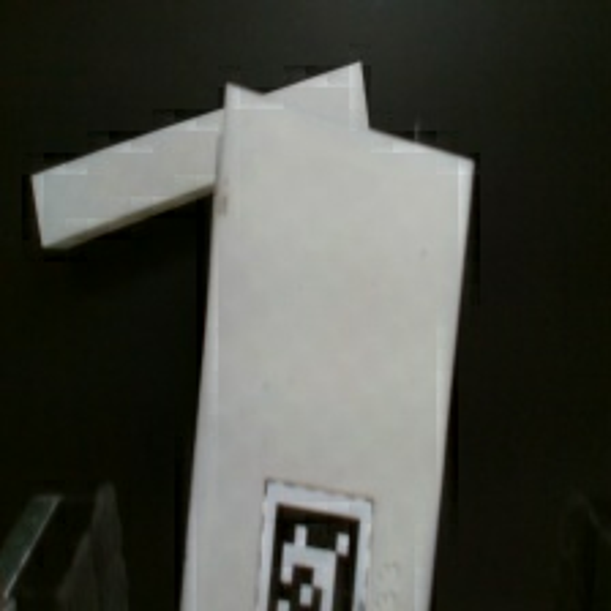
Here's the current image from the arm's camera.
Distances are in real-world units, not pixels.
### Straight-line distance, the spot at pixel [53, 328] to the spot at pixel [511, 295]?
Approximately 27.7 centimeters

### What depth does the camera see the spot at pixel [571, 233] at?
Approximately 28.6 centimeters

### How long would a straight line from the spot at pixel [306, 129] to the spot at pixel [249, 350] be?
Approximately 3.0 centimeters

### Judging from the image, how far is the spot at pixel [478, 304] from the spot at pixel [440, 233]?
Approximately 19.4 centimeters

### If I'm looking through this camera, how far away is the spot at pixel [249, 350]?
Approximately 9.4 centimeters

